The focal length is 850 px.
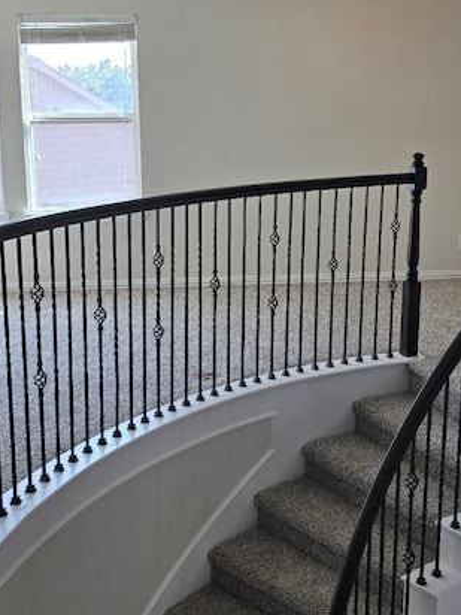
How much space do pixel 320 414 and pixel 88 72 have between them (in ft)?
9.68

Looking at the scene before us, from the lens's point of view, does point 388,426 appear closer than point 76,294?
Yes

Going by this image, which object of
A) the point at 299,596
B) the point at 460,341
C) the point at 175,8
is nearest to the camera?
the point at 460,341

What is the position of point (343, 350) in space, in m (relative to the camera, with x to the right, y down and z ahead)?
(0.62, 0.23, 4.65)

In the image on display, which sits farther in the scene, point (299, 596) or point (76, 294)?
point (76, 294)

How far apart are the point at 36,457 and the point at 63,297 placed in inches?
106

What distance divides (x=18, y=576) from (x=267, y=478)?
5.71ft

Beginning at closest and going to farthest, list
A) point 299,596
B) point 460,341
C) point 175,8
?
1. point 460,341
2. point 299,596
3. point 175,8

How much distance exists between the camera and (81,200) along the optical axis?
5993 mm

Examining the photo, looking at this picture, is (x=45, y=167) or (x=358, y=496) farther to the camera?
(x=45, y=167)

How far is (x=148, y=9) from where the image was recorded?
18.7 ft

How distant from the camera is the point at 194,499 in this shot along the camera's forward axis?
3.95 meters

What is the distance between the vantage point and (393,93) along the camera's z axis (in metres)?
5.96

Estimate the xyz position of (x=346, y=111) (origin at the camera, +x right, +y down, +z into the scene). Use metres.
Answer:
(0.82, -1.38, 5.95)

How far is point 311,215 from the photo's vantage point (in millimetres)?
6078

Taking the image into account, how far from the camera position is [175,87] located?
5819 millimetres

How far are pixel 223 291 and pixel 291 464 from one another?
199 cm

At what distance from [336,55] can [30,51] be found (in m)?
2.10

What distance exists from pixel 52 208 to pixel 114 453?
9.84 ft

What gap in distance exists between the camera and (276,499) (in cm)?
423

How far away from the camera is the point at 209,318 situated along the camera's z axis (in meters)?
5.41

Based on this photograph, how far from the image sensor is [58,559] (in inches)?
122

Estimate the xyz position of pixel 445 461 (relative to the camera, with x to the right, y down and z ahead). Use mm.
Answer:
(953, 685, 3786)
